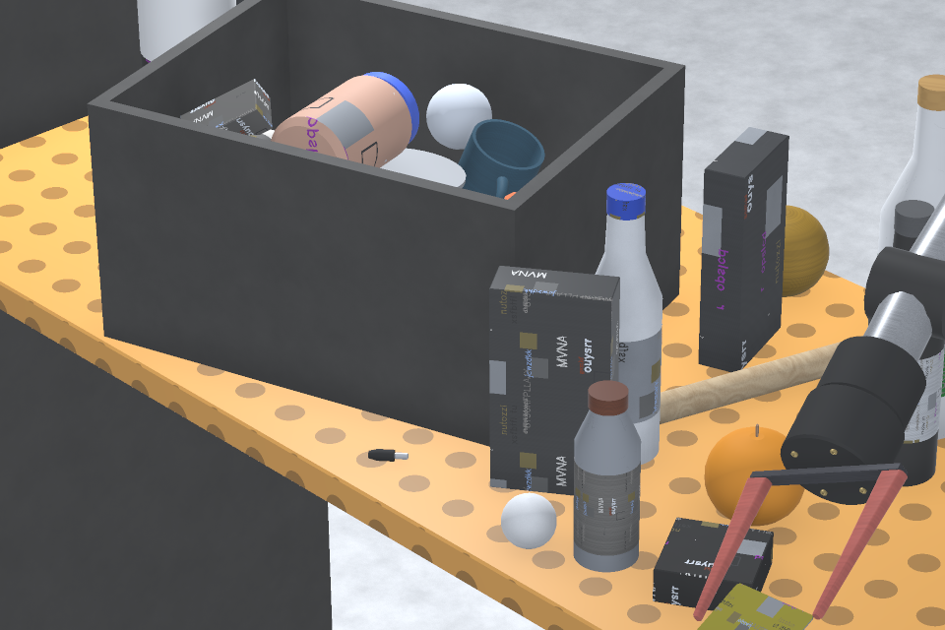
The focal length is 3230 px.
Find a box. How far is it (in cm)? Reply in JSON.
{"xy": [742, 249], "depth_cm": 263.6}
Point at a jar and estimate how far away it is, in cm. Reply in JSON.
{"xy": [356, 121], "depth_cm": 263.4}
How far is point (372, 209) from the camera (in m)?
2.550
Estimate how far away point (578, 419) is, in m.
2.497
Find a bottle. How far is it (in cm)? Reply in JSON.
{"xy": [606, 482], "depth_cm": 240.0}
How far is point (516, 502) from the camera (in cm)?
245.0
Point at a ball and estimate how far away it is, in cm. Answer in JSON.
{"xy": [456, 114], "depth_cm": 275.0}
